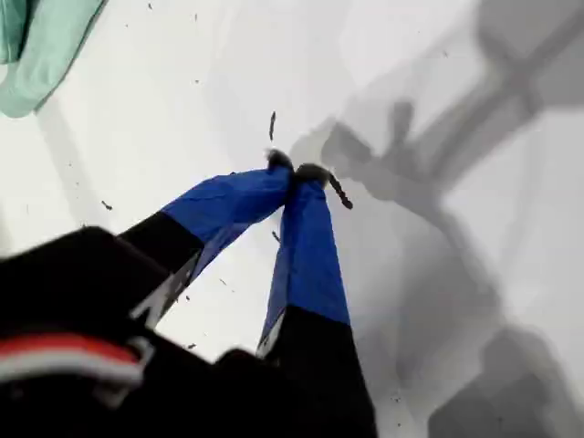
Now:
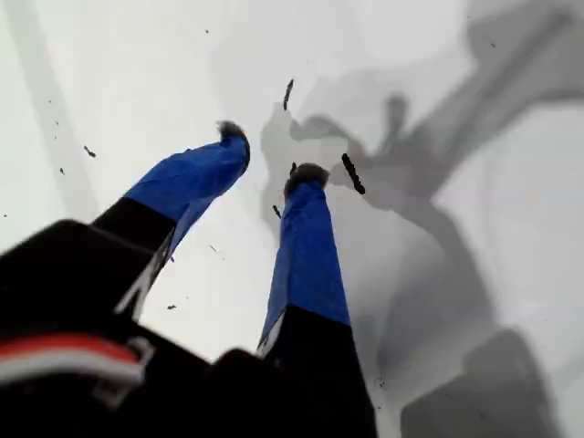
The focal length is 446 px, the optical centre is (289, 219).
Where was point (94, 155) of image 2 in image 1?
[111, 208]
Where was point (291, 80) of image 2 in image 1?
[273, 112]
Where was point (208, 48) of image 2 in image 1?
[200, 95]
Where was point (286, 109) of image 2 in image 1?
[272, 140]
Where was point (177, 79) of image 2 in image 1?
[176, 127]
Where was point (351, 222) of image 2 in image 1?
[347, 236]
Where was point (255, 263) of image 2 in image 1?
[264, 290]
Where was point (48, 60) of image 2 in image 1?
[65, 128]
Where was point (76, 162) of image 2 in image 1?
[96, 216]
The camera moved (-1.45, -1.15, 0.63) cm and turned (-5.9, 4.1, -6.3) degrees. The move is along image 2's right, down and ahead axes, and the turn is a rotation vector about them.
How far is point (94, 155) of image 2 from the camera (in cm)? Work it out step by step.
Match in image 1: (111, 208)
Lens distortion: small
Corrected for the turn = (111, 208) rotated by (5.9, -4.1, 6.3) degrees = (76, 139)
Parallax in x = 76 − 94 = -18 px
Pixels from centre = 76 − 289 = -213 px
Depth = (focal length × move right − pixels from centre × move ahead) ÷ parallax = (446 × (-1.45) − (-213) × 0.63) ÷ (-18) = (-646.7 − (-134.19)) ÷ (-18) = -512.51 ÷ (-18) = 28.5 cm
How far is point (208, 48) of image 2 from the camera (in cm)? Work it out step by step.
Match in image 1: (200, 95)
Lens distortion: small
Corrected for the turn = (200, 95) rotated by (5.9, -4.1, 6.3) degrees = (180, 30)
Parallax in x = 180 − 208 = -28 px
Pixels from centre = 180 − 289 = -109 px
Depth = (focal length × move right − pixels from centre × move ahead) ÷ parallax = (446 × (-1.45) − (-109) × 0.63) ÷ (-28) = (-646.7 − (-68.67)) ÷ (-28) = -578.03 ÷ (-28) = 20.6 cm
